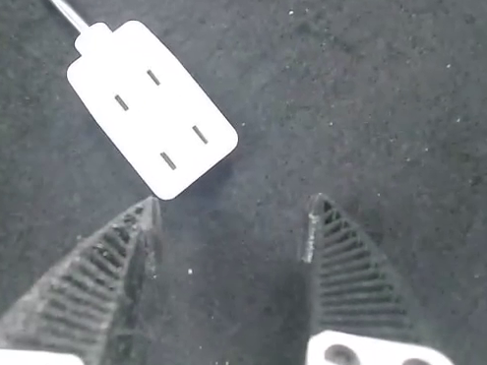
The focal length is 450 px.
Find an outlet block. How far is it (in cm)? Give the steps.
Position in the image: (152, 122)
Edges: (88, 30), (204, 173)
Apparent span = sqrt((204 - 88)**2 + (173 - 30)**2) = 184 px
Physical span ~ 5.6 cm
Distance = focal length * physical span / apparent span = 450 * 5.6 / 184 = 13.7 cm
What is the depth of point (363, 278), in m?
0.096
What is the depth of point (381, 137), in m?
0.154
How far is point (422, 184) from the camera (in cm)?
15.6
